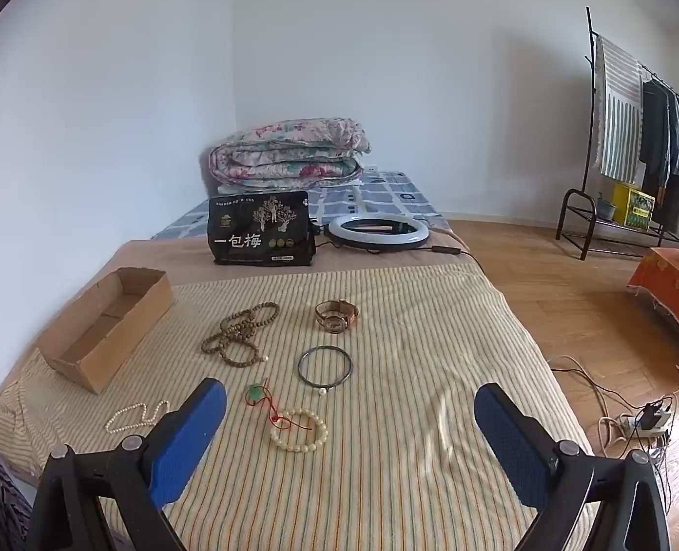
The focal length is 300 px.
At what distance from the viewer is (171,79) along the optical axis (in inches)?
34.90

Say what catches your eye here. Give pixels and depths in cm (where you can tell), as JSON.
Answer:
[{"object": "clothes rack", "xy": [638, 150]}, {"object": "open cardboard box", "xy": [106, 326]}, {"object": "dark bangle", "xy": [326, 367]}, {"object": "cream bead bracelet", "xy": [299, 430]}, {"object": "wristwatch", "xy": [337, 317], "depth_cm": 42.5}, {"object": "brown wooden bead string", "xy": [241, 335]}]

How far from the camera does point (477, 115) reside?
1539 millimetres

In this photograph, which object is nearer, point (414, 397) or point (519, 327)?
point (414, 397)

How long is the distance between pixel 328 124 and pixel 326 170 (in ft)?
0.714

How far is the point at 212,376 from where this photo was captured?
354 millimetres

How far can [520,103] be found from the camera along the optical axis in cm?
145.3

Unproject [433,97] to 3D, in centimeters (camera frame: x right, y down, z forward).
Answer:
(55.3, -108.1, 151.0)

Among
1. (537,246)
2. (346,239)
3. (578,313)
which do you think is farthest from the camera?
(537,246)

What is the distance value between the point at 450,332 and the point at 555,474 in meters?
0.390

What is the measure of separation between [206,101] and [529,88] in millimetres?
1936

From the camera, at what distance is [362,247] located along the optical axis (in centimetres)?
66.5

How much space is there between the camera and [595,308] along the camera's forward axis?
97.3 centimetres

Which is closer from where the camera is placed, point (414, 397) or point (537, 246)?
point (414, 397)

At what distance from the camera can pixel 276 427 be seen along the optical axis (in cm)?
28.9

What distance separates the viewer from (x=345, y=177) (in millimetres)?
1337

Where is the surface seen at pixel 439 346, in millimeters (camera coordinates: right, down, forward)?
(142, 99, 399)

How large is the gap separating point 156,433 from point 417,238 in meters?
0.664
